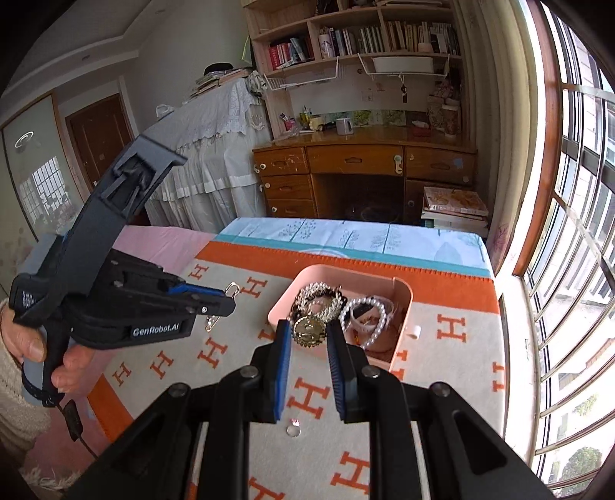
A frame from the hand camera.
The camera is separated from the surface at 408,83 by 1018 mm.
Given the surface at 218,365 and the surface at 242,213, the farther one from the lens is the surface at 242,213.
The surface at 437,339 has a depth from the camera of 278 mm.
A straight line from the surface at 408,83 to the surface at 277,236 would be 1325 mm long.
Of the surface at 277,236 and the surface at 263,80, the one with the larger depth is the surface at 263,80.
